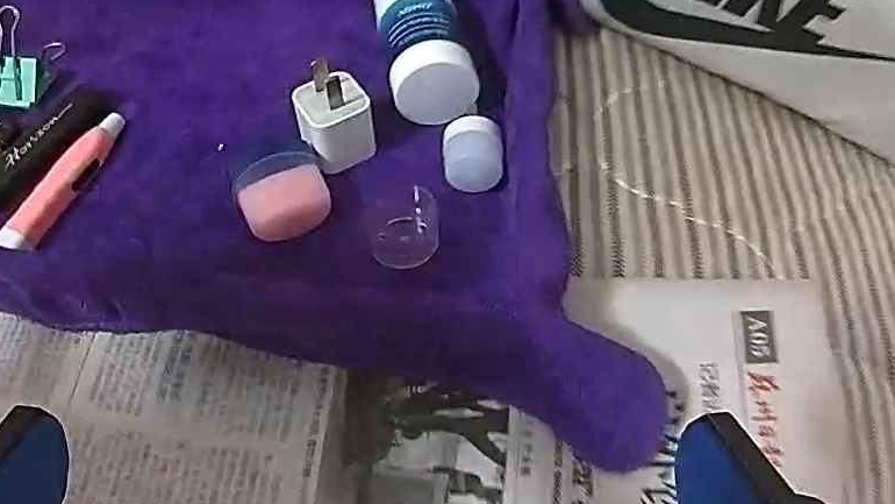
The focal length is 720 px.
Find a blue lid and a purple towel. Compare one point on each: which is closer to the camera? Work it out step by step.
Blue lid: at (264, 160), depth ≈ 27.5 cm
Purple towel: at (199, 38), depth ≈ 36.1 cm
Depths: 27.5 < 36.1
Closer: blue lid
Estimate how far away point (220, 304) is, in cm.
22.9
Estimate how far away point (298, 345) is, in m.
0.238
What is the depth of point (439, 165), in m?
0.291
